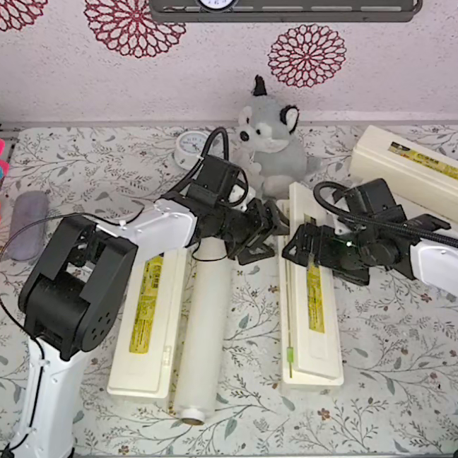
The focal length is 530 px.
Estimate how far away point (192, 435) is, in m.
0.818
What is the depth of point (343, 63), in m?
1.166
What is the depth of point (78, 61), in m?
1.143
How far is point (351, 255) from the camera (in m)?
0.780
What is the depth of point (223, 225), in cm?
85.4
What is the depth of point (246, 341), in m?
0.913
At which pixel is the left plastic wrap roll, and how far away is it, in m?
(203, 339), 0.873 m
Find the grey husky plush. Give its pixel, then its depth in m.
(267, 128), 0.973 m
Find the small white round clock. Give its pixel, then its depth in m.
(190, 143), 1.157 m
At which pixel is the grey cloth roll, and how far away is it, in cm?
(30, 215), 104.0 cm
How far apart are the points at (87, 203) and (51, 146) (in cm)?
20.0
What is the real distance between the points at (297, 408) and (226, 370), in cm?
12.8
